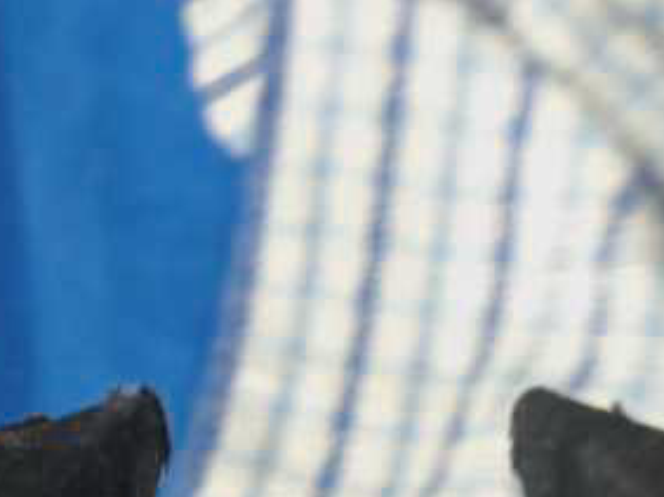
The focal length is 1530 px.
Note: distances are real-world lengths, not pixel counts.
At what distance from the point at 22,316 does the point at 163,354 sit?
34 mm

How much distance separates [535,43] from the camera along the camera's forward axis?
336 millimetres

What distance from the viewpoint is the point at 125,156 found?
348 mm

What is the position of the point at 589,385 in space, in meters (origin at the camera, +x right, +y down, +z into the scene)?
(0.052, 0.028, 0.309)

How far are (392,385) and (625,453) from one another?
0.668 feet

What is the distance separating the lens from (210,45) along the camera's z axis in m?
0.353

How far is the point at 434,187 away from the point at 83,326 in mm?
83

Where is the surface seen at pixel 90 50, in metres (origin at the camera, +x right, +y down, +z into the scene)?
(-0.056, -0.045, 0.357)

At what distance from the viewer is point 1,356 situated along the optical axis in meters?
0.337

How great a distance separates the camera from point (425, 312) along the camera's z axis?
326mm

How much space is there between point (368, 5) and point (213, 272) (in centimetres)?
6.8

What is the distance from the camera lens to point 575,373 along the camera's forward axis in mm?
311

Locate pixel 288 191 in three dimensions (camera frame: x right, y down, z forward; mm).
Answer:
(-10, -12, 339)

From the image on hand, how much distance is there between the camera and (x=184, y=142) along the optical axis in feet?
1.140

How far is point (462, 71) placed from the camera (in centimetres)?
33.8

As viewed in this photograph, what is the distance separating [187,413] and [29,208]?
0.061m

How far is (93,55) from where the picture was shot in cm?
35.7

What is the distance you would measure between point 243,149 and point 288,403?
59 millimetres
